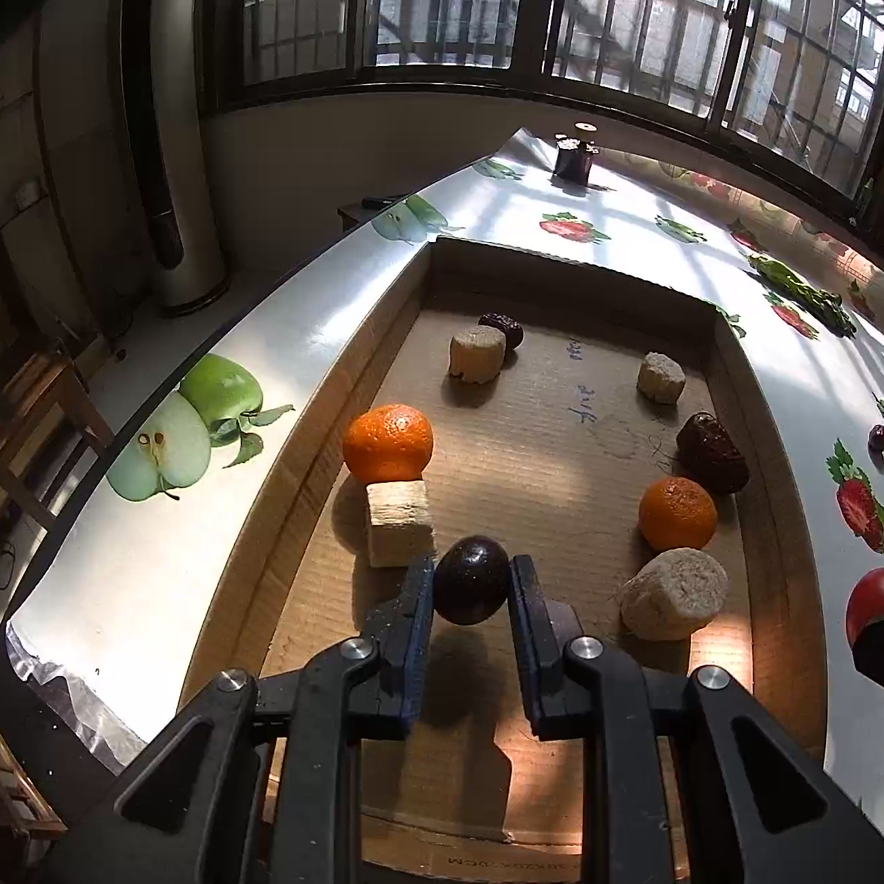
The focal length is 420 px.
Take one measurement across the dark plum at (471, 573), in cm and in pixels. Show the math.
Physical size: about 2.6 cm
Edges: (471, 536), (471, 625)
Apparent size = 625 - 536 = 89 px
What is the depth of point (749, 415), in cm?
19.1
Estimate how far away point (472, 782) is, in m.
0.10
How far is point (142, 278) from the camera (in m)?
1.28
